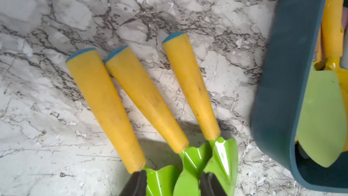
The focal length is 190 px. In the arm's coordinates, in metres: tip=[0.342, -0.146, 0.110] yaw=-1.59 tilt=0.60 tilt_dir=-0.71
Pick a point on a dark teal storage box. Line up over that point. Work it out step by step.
Dark teal storage box: at (279, 77)
Where the gripper would land: (138, 135)
Gap right in the picture: about 0.149 m
Gap up in the picture: about 0.045 m
Picture right, in the arm's axes = (cos(yaw), sin(yaw)) = (cos(-1.59), sin(-1.59)) = (-0.019, -1.000)
Picture up, in the arm's axes = (-sin(yaw), cos(yaw)) = (1.000, -0.019)
Move = gap right * picture right + gap up * picture up = 0.149 * (-0.019, -1.000) + 0.045 * (1.000, -0.019) = (0.042, -0.150) m
Goal = tip + move = (0.342, -0.146) + (0.042, -0.150) = (0.384, -0.296) m
Distance to move = sqrt(0.042^2 + (-0.150)^2) = 0.156 m
Already lined up (within 0.02 m)? 0.156 >= 0.02, so no
